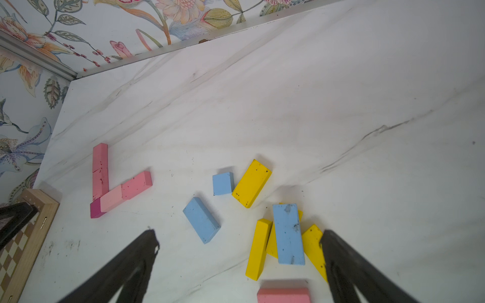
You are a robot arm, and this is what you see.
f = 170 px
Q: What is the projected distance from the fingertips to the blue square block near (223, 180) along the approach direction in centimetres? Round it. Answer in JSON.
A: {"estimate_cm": 15}
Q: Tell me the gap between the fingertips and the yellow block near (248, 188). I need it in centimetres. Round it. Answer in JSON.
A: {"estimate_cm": 15}
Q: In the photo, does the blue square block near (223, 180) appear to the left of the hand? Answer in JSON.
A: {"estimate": true}
